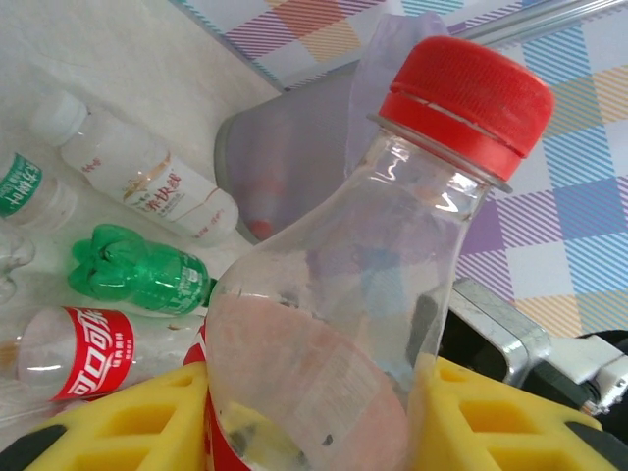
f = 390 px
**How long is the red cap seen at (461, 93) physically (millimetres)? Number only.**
31

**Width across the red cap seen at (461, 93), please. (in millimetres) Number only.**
19

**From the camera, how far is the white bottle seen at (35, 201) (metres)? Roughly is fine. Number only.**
0.25

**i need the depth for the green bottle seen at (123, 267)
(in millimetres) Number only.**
298

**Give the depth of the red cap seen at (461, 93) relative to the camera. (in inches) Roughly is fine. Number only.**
3

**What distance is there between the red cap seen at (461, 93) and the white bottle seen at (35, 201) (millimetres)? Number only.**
278

